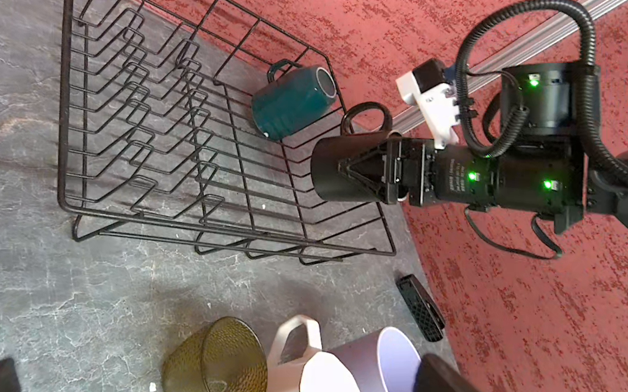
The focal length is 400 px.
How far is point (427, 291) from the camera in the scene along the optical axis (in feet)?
2.96

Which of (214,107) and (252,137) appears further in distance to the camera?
(252,137)

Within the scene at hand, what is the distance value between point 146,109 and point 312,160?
0.22 m

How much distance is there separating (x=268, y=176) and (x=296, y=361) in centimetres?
30.3

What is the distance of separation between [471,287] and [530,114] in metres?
0.59

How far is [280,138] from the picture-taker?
0.64 metres

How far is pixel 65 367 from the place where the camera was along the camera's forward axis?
306 mm

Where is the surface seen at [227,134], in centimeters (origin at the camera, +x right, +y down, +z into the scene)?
(-13.3, -8.8, 59.2)

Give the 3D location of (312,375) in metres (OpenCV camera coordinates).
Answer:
(-0.006, 0.142, 0.372)

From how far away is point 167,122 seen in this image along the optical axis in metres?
0.50

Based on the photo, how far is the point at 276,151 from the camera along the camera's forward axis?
680 mm

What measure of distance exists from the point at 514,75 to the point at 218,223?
0.34 m

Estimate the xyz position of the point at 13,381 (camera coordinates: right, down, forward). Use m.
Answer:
(-0.069, 0.041, 0.083)

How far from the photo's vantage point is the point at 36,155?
341 mm

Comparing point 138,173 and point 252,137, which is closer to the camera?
point 138,173

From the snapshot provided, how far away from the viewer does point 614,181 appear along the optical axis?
1.237 feet

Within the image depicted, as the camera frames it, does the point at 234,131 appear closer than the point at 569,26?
Yes

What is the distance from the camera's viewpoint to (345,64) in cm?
84.2

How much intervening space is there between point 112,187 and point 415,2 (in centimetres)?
61.4

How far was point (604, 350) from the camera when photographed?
0.80m

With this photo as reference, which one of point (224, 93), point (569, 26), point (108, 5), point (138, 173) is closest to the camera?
point (138, 173)

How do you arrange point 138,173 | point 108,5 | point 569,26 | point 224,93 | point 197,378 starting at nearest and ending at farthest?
point 197,378
point 138,173
point 108,5
point 224,93
point 569,26

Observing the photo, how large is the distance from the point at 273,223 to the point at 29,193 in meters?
0.34
